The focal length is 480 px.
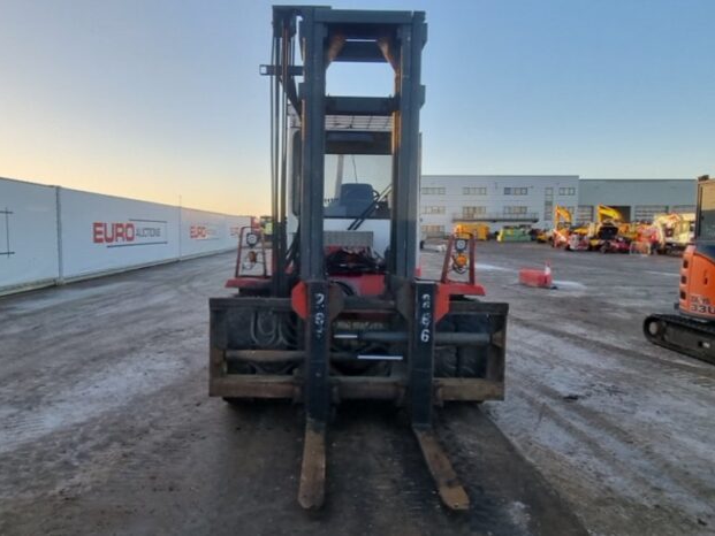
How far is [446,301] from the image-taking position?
12.8ft

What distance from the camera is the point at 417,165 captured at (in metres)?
4.36

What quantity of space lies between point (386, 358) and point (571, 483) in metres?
1.58

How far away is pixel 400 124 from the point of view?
4.16 m

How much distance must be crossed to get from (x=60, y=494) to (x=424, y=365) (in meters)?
2.74

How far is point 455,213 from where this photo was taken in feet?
254

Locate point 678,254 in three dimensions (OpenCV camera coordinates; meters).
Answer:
(22.05, -0.91, 34.36)

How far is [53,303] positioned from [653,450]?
1228cm

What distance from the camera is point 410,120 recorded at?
4.06 meters

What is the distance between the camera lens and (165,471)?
3.45 meters

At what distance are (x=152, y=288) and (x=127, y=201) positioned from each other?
6949 mm

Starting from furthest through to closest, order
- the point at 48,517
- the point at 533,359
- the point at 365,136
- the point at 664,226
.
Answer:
the point at 664,226
the point at 533,359
the point at 365,136
the point at 48,517

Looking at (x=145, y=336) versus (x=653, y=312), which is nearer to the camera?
(x=145, y=336)

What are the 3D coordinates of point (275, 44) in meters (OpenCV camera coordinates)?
(-0.82, -2.22, 4.69)

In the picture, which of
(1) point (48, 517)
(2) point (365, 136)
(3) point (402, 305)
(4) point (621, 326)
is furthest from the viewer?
(4) point (621, 326)

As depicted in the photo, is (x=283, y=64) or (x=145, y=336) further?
(x=145, y=336)

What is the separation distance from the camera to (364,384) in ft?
12.8

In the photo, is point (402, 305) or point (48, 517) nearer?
point (48, 517)

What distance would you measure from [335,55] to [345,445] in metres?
3.33

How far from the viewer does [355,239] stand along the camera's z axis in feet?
17.1

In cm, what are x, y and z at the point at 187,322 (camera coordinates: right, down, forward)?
(-337, 108, 922)

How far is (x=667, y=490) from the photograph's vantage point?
11.5 feet

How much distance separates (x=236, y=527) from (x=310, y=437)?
0.97 meters
